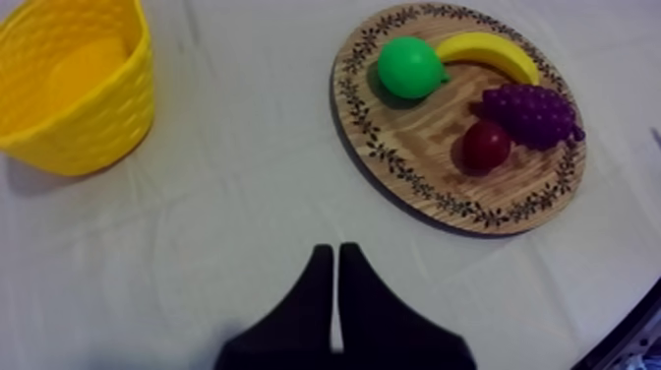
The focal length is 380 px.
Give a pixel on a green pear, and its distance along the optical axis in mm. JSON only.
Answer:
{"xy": [410, 66], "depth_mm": 369}

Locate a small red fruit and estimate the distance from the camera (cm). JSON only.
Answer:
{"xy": [486, 144], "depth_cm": 35.3}

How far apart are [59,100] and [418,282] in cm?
46.7

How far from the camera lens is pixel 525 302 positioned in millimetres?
334

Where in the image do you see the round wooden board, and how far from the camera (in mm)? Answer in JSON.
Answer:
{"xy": [423, 184], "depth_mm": 367}

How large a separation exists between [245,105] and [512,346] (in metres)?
0.38

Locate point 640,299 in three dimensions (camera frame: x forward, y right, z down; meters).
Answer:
(0.336, 0.383, 0.138)

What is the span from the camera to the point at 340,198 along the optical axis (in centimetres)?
36.7

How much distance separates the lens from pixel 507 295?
336 millimetres

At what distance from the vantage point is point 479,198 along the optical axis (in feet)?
1.20

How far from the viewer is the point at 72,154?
0.982ft

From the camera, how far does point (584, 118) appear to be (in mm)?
431

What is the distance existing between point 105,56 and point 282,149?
0.28 metres

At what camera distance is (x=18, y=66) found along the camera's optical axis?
0.33 meters

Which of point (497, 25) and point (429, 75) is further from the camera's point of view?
point (497, 25)

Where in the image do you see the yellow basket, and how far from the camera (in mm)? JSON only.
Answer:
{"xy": [73, 92], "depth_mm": 387}

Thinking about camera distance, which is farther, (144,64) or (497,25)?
(497,25)

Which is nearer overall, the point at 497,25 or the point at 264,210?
the point at 264,210

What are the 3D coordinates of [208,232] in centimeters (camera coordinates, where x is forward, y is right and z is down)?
(34.6, -11.5, 4.2)

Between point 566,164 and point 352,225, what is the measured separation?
26.9 cm

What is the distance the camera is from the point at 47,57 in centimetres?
37.3
